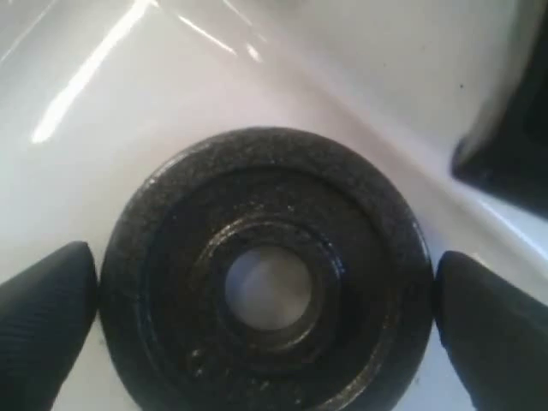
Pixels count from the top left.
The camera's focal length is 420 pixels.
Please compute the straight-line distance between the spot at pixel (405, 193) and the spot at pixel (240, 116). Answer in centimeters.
5.5 cm.
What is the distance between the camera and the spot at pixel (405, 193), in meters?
0.127 m.
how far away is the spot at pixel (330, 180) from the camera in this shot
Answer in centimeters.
11.2 cm.
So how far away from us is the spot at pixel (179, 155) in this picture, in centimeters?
11.0 cm.
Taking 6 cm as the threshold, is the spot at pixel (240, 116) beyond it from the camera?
Yes.
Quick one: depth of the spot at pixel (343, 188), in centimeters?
11.2 cm.
